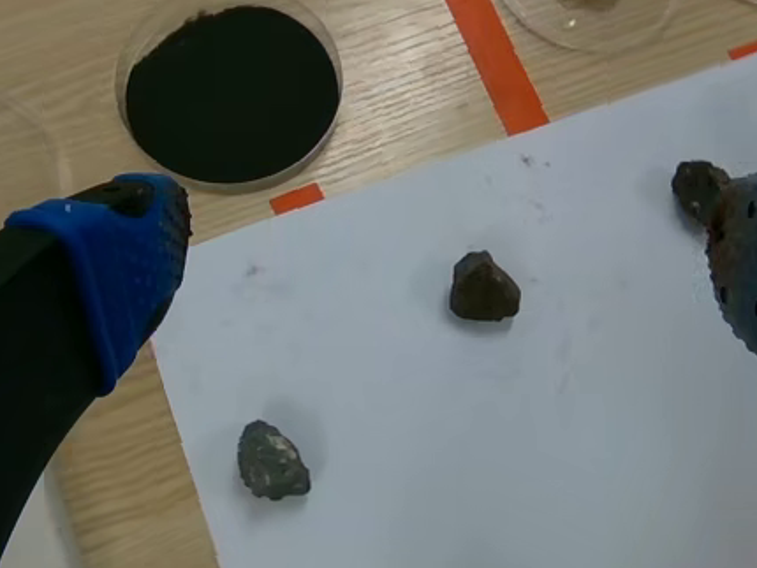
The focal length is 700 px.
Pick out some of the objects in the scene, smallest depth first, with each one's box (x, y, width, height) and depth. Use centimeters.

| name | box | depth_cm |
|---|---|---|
| dark rock | [238, 420, 72, 81] | 22.4 |
| dark rock | [449, 251, 72, 71] | 25.1 |
| orange tape strip | [269, 183, 55, 32] | 27.2 |
| dark rock | [671, 160, 60, 67] | 27.5 |
| black powder | [125, 5, 215, 180] | 27.9 |

